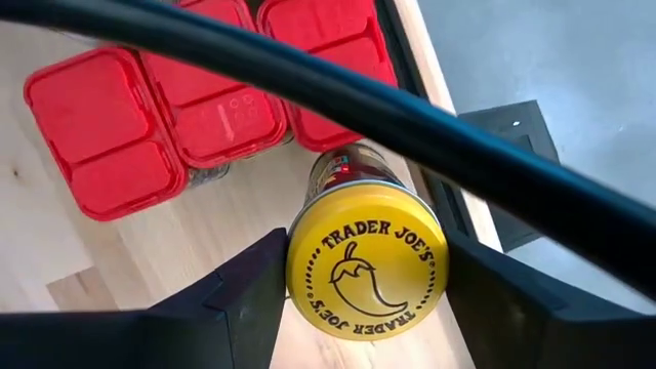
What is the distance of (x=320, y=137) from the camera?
139 mm

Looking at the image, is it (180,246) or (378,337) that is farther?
(180,246)

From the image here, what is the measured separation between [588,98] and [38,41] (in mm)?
1092

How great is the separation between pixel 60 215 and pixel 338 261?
27.6cm

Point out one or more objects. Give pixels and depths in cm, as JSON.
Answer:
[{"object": "round yellow-lidded jar", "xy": [365, 269], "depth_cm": 9.3}]

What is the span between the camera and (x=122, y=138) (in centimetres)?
13.5

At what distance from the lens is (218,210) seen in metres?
0.22

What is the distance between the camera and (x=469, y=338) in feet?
0.28

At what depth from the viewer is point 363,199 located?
0.09m

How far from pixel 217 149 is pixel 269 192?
88 millimetres

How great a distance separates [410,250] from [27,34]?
12.51 inches

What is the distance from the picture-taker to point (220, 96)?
13.5 centimetres

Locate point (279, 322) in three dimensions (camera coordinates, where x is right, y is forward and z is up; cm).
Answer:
(-1.5, 9.2, -3.8)

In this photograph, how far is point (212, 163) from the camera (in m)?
0.14

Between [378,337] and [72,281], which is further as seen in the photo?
[72,281]

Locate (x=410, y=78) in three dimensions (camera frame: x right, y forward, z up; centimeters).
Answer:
(5.7, 24.7, 8.1)

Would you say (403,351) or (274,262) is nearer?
(274,262)

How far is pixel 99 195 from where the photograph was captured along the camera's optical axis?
13.8 cm
